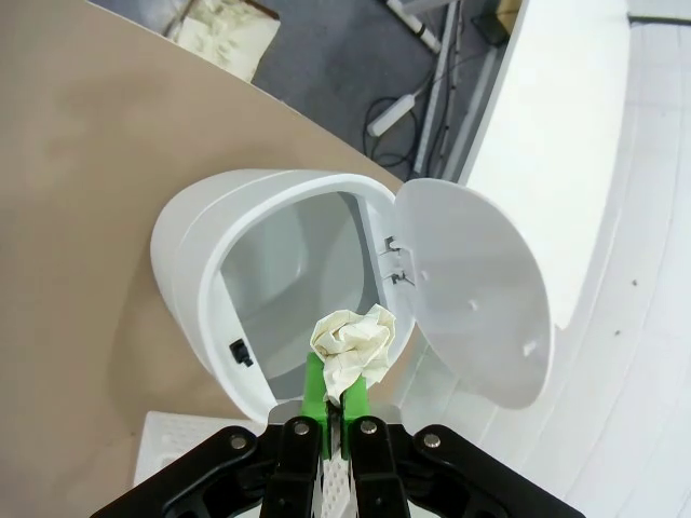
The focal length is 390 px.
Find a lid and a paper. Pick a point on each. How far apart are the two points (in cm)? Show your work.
Lid: pixel (478, 296), depth: about 17.1 cm
Paper: pixel (351, 342), depth: about 12.4 cm
Offset across the image: about 5.9 cm
Depth offset = 17.1 - 12.4 = 4.7 cm
Straight-line distance = sqrt(offset across the image^2 + depth offset^2) = sqrt(5.9^2 + 4.7^2) = 7.5 cm
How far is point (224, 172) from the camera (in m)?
0.283
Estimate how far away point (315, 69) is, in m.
1.253
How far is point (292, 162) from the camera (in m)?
0.317
